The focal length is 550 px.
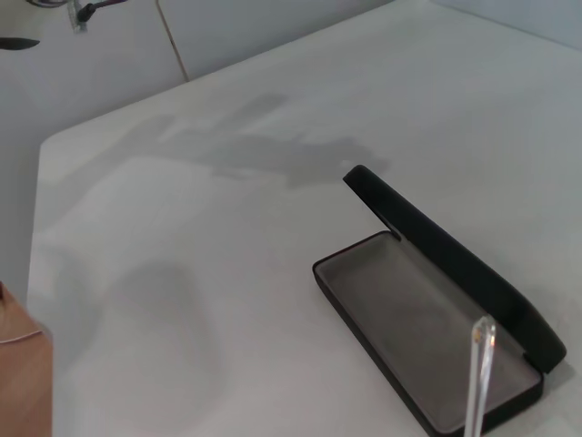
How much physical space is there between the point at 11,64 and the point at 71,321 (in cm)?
40.7

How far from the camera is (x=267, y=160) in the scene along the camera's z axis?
1.818ft

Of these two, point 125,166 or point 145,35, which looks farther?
point 145,35

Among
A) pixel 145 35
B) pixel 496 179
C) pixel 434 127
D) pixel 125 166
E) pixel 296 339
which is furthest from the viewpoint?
pixel 145 35

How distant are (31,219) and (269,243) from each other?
19.28 inches

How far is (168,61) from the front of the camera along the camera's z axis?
755mm

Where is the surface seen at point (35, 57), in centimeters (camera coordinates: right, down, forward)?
(-32.4, -20.1, 68.9)

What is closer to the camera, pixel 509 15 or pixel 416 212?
pixel 416 212

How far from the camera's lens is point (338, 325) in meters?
0.365

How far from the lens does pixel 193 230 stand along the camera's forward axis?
0.489m

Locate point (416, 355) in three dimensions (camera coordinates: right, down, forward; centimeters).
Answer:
(6.9, 7.8, 32.1)

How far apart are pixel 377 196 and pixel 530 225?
0.436 ft

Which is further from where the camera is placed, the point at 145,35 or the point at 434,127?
the point at 145,35

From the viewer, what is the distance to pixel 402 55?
67.5cm

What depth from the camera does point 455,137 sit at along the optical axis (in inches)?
19.99

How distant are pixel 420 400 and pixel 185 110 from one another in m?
0.508

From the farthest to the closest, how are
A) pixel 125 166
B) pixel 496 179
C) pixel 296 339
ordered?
pixel 125 166 → pixel 496 179 → pixel 296 339

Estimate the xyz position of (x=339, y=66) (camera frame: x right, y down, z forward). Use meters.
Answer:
(0.053, -0.192, 0.692)

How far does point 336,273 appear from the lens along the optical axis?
38.7 centimetres

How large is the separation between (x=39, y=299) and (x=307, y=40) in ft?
1.686

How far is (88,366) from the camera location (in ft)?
1.283

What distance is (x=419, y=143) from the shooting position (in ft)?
1.683

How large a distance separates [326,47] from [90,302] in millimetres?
476
